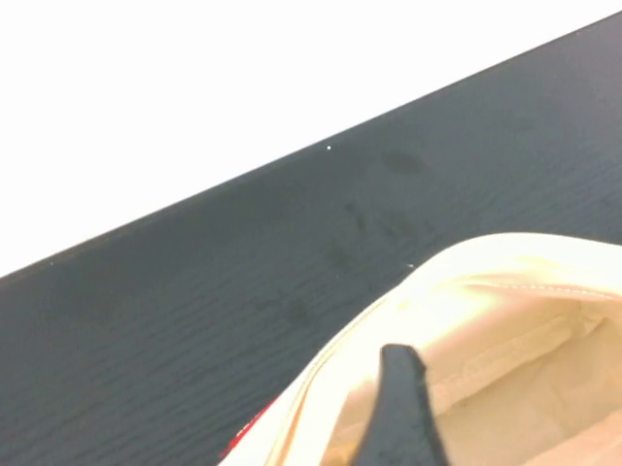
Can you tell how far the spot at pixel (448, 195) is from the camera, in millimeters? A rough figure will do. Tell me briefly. Around 300 millimetres.
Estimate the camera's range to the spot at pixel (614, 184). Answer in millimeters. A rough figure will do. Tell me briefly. Looks like 328 millimetres.
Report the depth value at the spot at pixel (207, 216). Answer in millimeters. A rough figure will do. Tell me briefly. 273 millimetres, roughly.
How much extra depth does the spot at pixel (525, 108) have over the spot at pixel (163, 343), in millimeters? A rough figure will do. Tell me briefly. 110 millimetres, approximately.
